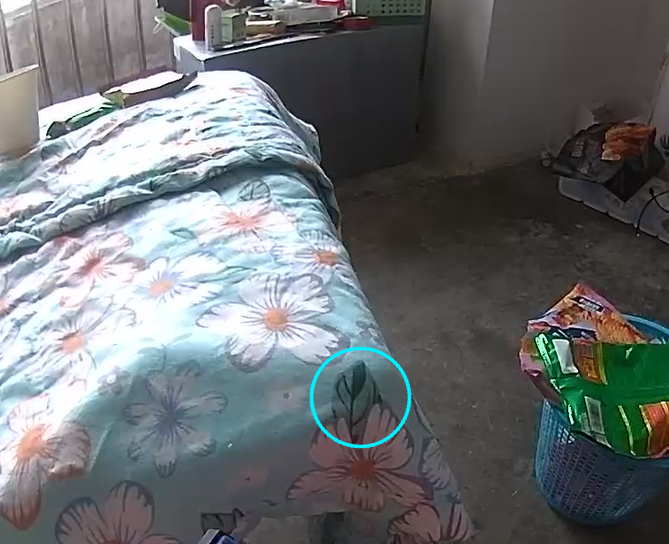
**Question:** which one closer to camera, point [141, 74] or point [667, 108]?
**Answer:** Point [667, 108].

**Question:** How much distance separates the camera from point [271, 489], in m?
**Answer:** About 0.23 meters.

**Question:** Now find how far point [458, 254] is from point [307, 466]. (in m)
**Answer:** About 0.98 meters.

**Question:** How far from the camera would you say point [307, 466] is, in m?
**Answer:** About 0.24 meters.

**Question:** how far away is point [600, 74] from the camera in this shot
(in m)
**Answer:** About 1.46 meters.

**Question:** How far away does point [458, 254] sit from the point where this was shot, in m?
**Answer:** About 1.17 meters.

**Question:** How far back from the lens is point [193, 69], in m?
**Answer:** About 1.22 meters.

